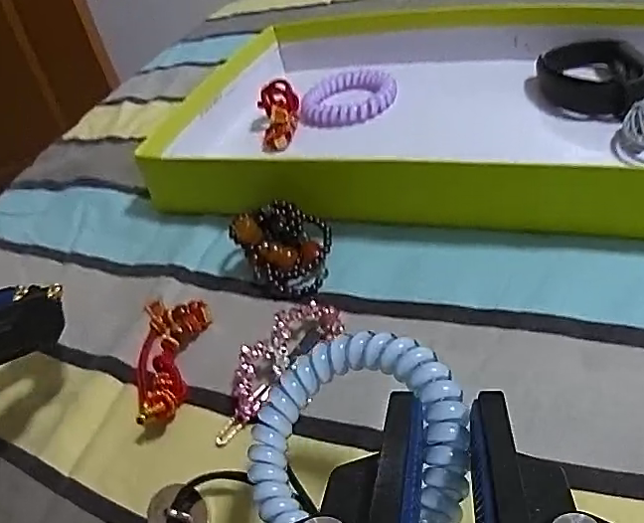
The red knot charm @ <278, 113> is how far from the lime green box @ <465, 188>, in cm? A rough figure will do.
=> 14 centimeters
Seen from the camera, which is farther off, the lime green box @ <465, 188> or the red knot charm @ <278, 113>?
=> The red knot charm
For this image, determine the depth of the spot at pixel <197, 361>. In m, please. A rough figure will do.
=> 0.22 meters
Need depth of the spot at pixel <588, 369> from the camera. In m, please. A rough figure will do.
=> 0.17 meters
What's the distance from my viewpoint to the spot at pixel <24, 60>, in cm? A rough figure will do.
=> 105 centimeters
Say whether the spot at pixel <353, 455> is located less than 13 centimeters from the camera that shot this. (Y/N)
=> N
